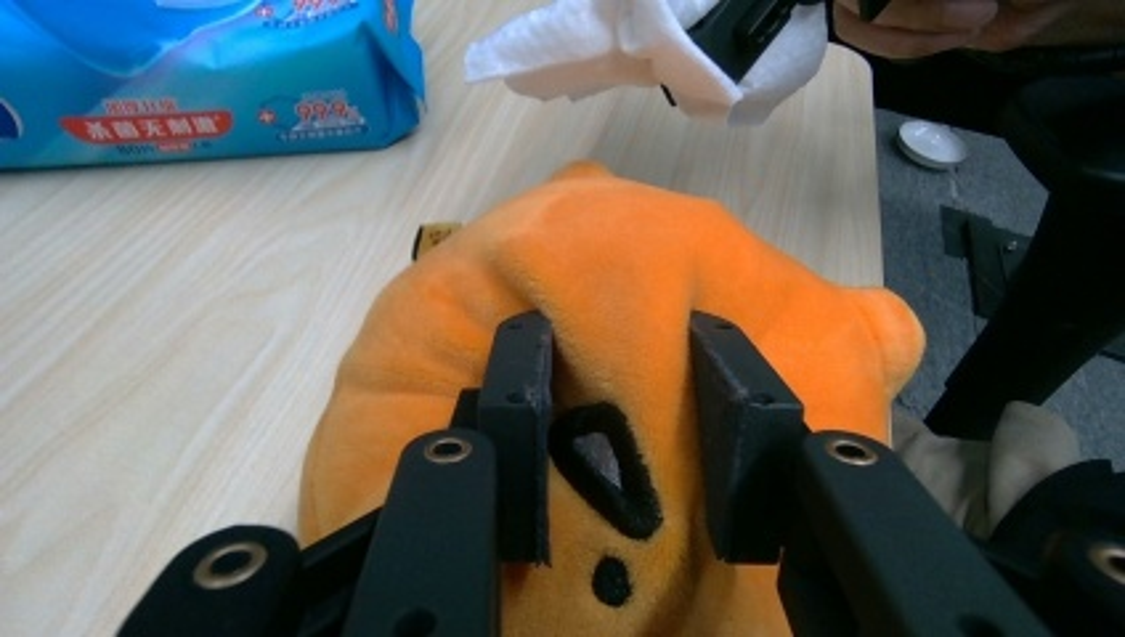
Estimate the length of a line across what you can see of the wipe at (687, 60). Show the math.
Physical span ~ 10.1 cm
Opposite edges: (468, 49), (818, 67)
Span in the image = sqrt((818 - 468)**2 + (67 - 49)**2) = 350 px
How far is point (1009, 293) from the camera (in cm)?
36.6
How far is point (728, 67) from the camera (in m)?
0.151
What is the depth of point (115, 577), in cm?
16.0
